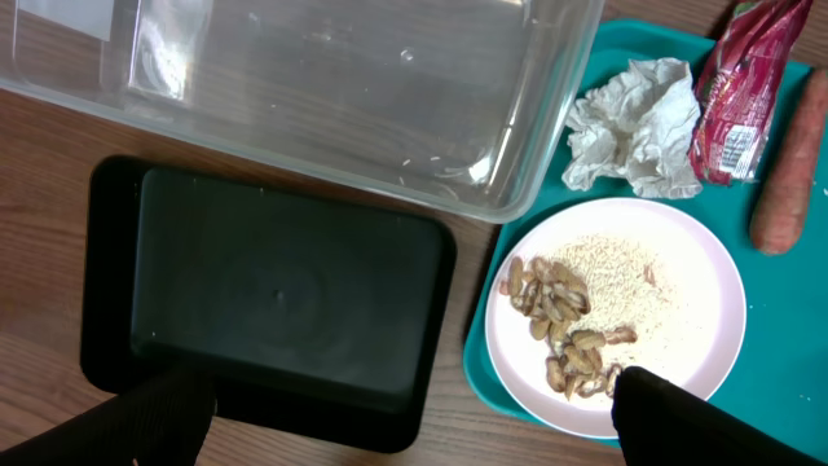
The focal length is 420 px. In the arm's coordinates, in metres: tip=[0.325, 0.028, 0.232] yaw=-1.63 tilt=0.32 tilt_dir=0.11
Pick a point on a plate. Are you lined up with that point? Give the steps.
Plate: pixel (639, 220)
Where the gripper would land: (431, 236)
Offset right in the image ≈ 0.150 m
Offset up in the image ≈ 0.018 m
Image right, in the arm's axes = (cos(yaw), sin(yaw)) = (cos(-1.63), sin(-1.63)) = (-0.059, -0.998)
Image up, in the arm's axes = (-sin(yaw), cos(yaw)) = (0.998, -0.059)
Move = offset right × image right + offset up × image up = 0.150 × (-0.059, -0.998) + 0.018 × (0.998, -0.059) = (0.009, -0.151) m
Goal = tip + move = (0.325, 0.028) + (0.009, -0.151) = (0.334, -0.123) m
Length of the move = √(0.009² + (-0.151)²) = 0.151 m
Lined up (within 0.02 m)? 0.151 ≥ 0.02, so no
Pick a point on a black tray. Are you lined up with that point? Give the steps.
Black tray: pixel (268, 286)
Where the gripper would land: (431, 236)
Offset right in the image ≈ -0.134 m
Offset up in the image ≈ -0.044 m
Image right, in the arm's axes = (cos(yaw), sin(yaw)) = (cos(-1.63), sin(-1.63)) = (-0.059, -0.998)
Image up, in the arm's axes = (-sin(yaw), cos(yaw)) = (0.998, -0.059)
Move = offset right × image right + offset up × image up = -0.134 × (-0.059, -0.998) + (-0.044) × (0.998, -0.059) = (-0.036, 0.136) m
Goal = tip + move = (0.325, 0.028) + (-0.036, 0.136) = (0.289, 0.164) m
Length of the move = √((-0.036)² + 0.136²) = 0.141 m
Lined up (within 0.02 m)? 0.141 ≥ 0.02, so no
